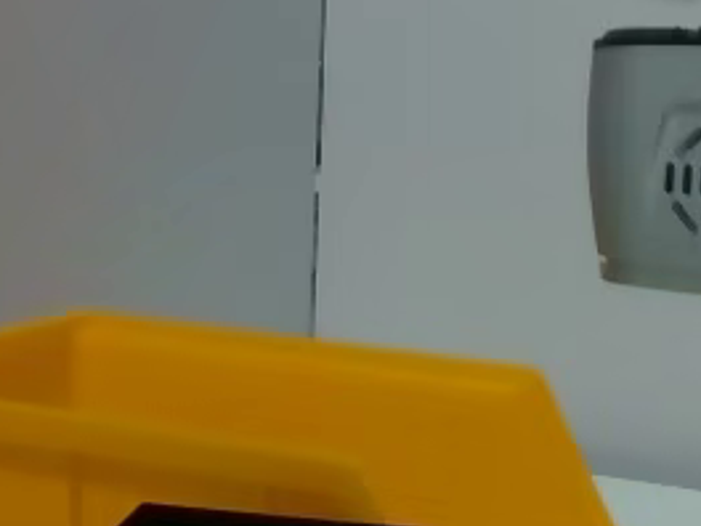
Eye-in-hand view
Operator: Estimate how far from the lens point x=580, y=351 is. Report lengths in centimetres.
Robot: About 89.4 centimetres from the camera.
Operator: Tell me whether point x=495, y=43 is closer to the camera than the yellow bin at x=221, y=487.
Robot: nope
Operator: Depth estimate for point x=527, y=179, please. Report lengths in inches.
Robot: About 35.3 inches.
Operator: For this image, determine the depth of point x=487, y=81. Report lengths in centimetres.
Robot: It's roughly 89.8 centimetres from the lens.
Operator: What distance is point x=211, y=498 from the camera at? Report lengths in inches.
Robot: Roughly 16.7 inches from the viewpoint.
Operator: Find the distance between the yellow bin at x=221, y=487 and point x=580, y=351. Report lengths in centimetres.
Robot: About 50.0 centimetres apart.
